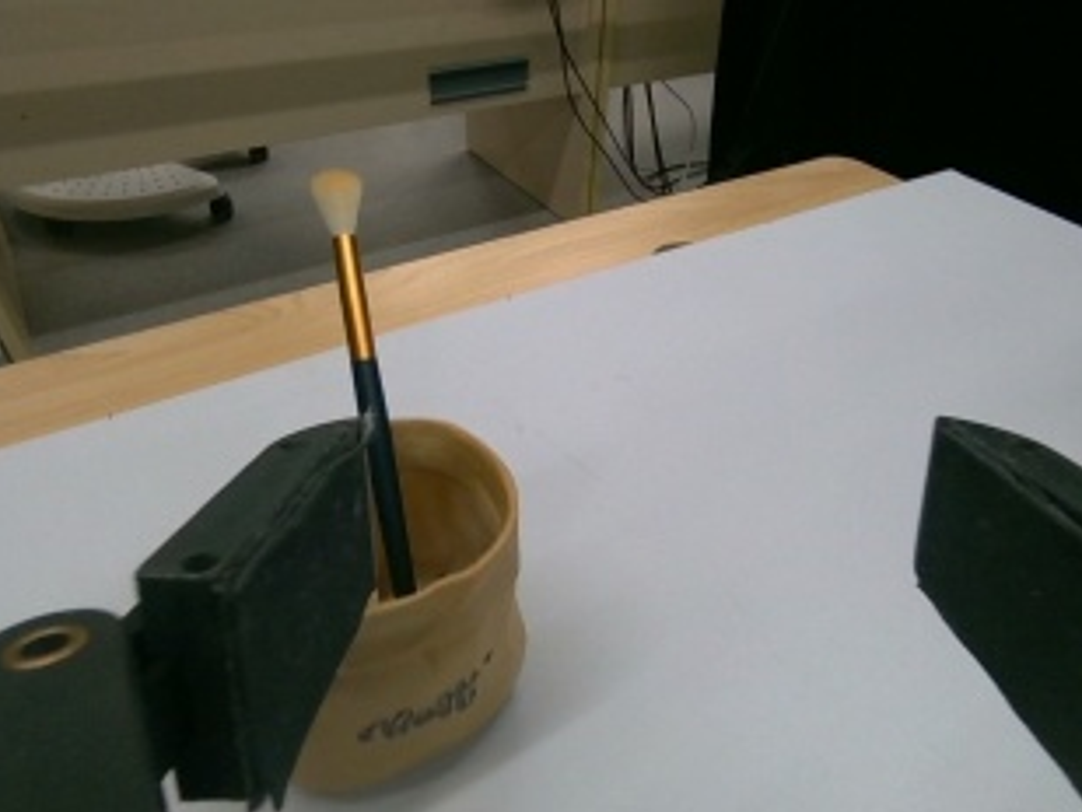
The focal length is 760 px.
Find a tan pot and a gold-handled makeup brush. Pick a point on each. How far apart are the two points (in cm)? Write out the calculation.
Tan pot: pixel (428, 670), depth ≈ 19.2 cm
Gold-handled makeup brush: pixel (337, 211), depth ≈ 20.8 cm
Difference in the image plane ≈ 12.4 cm
Depth difference = 20.8 - 19.2 = 1.6 cm
Total distance = sqrt(difference in the image plane^2 + depth difference^2) = sqrt(12.4^2 + 1.6^2) = 12.5 cm
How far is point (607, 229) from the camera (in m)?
0.530
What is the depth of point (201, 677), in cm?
6.5
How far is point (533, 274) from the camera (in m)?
0.479
